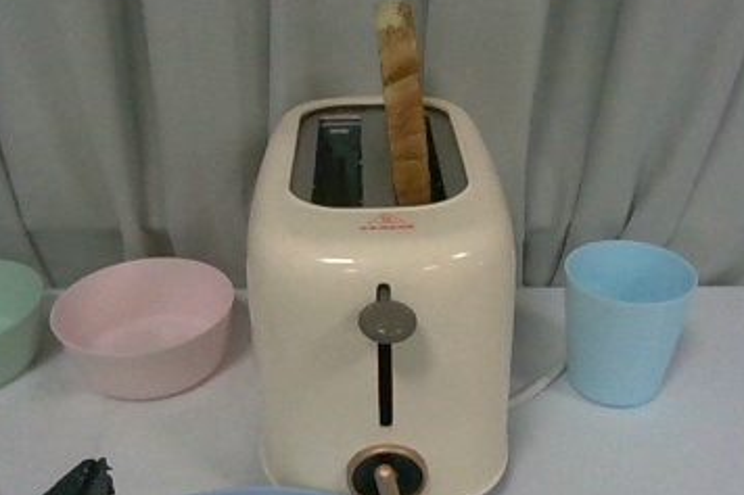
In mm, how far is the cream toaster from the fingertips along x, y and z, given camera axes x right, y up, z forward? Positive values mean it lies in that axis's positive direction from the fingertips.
6, 13, 252
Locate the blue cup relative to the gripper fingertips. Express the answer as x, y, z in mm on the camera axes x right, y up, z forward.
143, -20, 389
